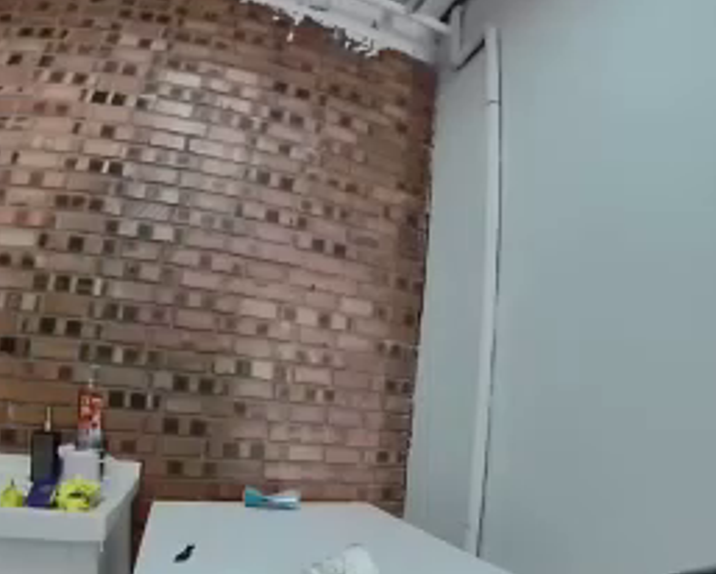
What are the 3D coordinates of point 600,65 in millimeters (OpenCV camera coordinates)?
(549, -565, 927)

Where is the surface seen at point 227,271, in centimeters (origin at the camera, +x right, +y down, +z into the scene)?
(-38.0, -5.4, 125.0)

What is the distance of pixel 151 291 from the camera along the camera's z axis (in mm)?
1162

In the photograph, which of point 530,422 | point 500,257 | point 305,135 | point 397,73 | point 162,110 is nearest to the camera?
point 530,422

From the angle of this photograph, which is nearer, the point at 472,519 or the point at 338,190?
the point at 472,519

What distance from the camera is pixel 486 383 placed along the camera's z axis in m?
1.006

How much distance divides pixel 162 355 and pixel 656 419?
1.181 metres

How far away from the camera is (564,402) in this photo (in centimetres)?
78.6

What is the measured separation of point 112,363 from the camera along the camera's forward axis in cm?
107.3

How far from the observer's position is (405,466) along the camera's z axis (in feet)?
4.216

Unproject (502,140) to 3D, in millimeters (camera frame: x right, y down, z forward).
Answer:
(409, -444, 1231)

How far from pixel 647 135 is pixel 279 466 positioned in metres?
1.236

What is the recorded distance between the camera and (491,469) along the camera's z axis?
922 mm

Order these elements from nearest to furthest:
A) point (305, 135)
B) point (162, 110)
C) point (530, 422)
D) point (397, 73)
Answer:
1. point (530, 422)
2. point (162, 110)
3. point (305, 135)
4. point (397, 73)

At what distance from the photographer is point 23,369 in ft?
3.235

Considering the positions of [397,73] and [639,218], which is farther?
[397,73]

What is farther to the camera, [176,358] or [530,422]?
[176,358]

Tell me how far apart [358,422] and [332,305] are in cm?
37.7

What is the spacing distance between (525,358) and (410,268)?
2.033 ft

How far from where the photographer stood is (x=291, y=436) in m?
1.186

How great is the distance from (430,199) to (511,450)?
0.976 m

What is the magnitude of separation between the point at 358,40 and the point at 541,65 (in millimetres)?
782

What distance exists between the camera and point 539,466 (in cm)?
79.5
